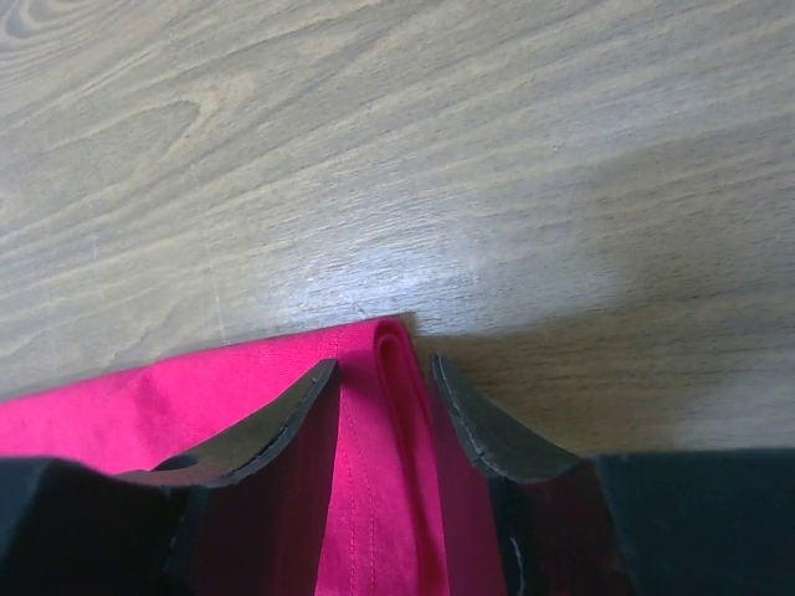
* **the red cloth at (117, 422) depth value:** 21.1cm.
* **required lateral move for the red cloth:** Left.
